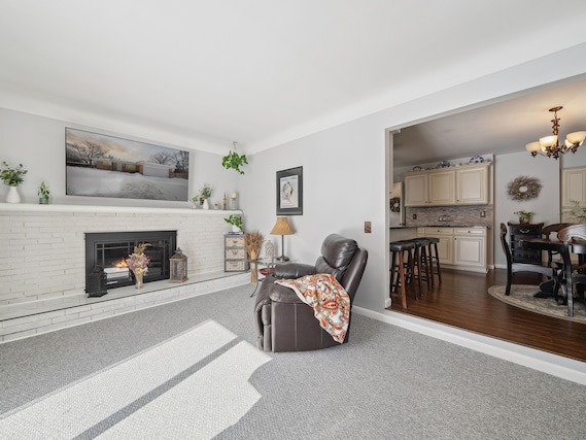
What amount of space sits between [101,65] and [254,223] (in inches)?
120

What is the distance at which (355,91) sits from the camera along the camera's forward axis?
8.93ft

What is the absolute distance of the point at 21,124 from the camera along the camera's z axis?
288cm

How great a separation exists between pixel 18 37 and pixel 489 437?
14.0 ft

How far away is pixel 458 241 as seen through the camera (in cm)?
513

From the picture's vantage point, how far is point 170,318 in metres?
2.86

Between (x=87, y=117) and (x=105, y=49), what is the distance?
5.56 feet

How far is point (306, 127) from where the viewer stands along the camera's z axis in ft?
12.0

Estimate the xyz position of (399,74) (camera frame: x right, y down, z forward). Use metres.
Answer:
(1.08, -1.48, 2.41)

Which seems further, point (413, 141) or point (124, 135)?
point (413, 141)

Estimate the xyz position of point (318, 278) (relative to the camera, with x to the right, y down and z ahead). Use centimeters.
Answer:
(23, 53, 214)

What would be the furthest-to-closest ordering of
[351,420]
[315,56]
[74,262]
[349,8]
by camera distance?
[74,262] → [315,56] → [349,8] → [351,420]

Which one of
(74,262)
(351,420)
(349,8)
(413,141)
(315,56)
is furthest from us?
(413,141)

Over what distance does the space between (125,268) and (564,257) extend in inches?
220

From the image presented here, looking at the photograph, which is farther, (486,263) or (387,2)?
(486,263)

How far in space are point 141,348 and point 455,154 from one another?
6349mm

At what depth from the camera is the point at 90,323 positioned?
9.12ft

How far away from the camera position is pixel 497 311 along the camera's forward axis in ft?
9.04

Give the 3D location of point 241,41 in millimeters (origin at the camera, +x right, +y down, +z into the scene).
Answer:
(-424, -1465, 1953)

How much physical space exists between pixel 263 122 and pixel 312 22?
196cm

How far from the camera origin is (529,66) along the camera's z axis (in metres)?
1.92

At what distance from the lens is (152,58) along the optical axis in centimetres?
216

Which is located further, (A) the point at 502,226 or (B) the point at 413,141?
(B) the point at 413,141
